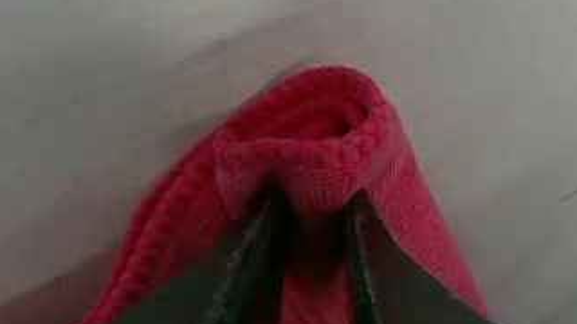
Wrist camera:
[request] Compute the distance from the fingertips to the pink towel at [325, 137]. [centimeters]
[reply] 1.3
